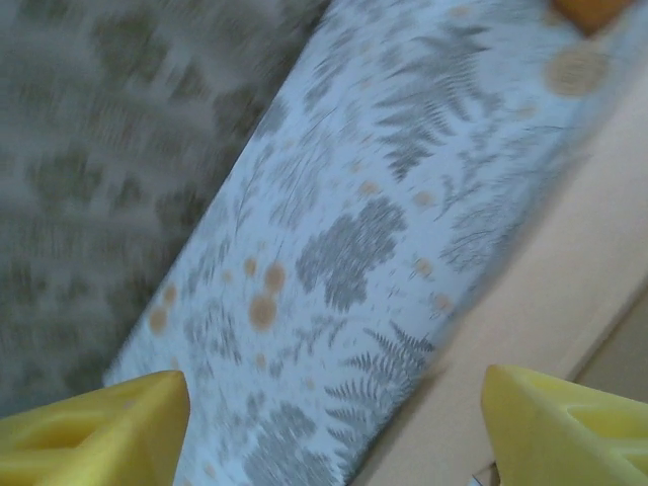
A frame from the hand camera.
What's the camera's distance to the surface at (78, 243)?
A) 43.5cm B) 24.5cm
A
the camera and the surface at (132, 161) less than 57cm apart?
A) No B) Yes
B
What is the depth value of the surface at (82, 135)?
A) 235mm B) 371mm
B
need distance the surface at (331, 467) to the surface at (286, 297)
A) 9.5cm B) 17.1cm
B
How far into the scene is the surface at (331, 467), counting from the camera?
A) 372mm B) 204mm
A
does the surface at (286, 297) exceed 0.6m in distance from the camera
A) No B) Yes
A
